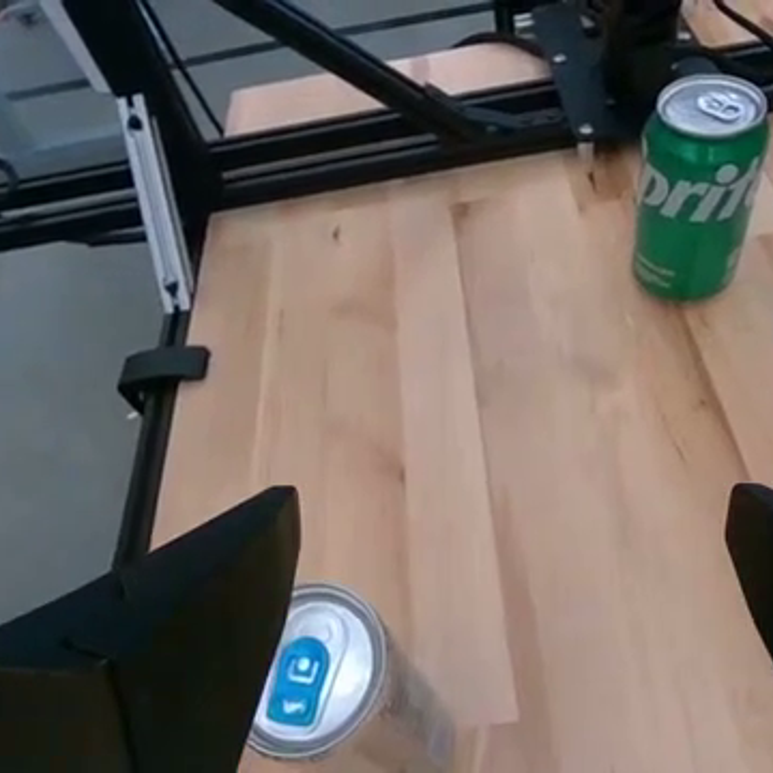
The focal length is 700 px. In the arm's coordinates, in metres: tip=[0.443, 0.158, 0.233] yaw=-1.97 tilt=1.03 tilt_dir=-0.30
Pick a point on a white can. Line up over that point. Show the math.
White can: at (355, 716)
Going straight down, the gripper lands: below the image
Gap right in the image ~ -0.058 m
Gap up in the image ~ -0.004 m
Image right, in the arm's axes = (cos(yaw), sin(yaw)) = (cos(-1.97), sin(-1.97)) = (-0.389, -0.921)
Image up, in the arm's axes = (-sin(yaw), cos(yaw)) = (0.921, -0.389)
Move = gap right * image right + gap up * image up = -0.058 * (-0.389, -0.921) + (-0.004) * (0.921, -0.389) = (0.019, 0.055) m
Goal = tip + move = (0.443, 0.158) + (0.019, 0.055) = (0.462, 0.213) m
Distance to move = sqrt(0.019**2 + 0.055**2) = 0.058 m
Lined up before moving (within 0.02 m)? 0.058 >= 0.02, so no
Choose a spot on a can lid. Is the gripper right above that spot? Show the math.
Can lid: at (711, 106)
Going straight down, the gripper lands: below the image
Gap right in the image ~ 0.106 m
Gap up in the image ~ 0.287 m
Image right, in the arm's axes = (cos(yaw), sin(yaw)) = (cos(-1.97), sin(-1.97)) = (-0.389, -0.921)
Image up, in the arm's axes = (-sin(yaw), cos(yaw)) = (0.921, -0.389)
Move = gap right * image right + gap up * image up = 0.106 * (-0.389, -0.921) + 0.287 * (0.921, -0.389) = (0.223, -0.209) m
Goal = tip + move = (0.443, 0.158) + (0.223, -0.209) = (0.666, -0.051) m
Distance to move = sqrt(0.223**2 + (-0.209)**2) = 0.306 m
Lined up (within 0.02 m)? 0.306 >= 0.02, so no
